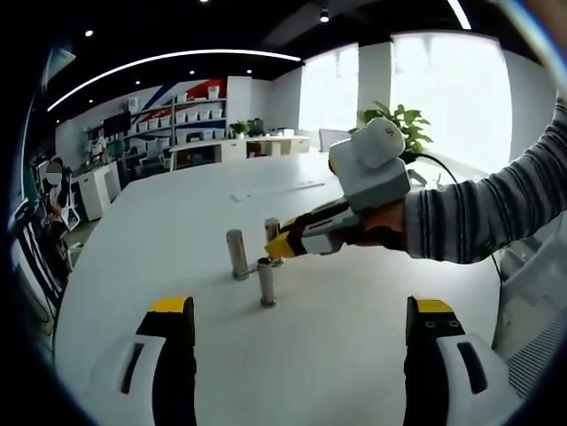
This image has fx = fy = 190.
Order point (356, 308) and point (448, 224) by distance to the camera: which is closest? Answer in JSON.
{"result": "point (448, 224)"}
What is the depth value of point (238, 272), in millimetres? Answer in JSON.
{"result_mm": 225}
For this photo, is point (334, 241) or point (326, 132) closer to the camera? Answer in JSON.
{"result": "point (334, 241)"}
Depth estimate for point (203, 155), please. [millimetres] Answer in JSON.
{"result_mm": 4126}
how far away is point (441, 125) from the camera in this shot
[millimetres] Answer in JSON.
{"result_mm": 1666}
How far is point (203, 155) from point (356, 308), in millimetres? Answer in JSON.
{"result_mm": 4888}
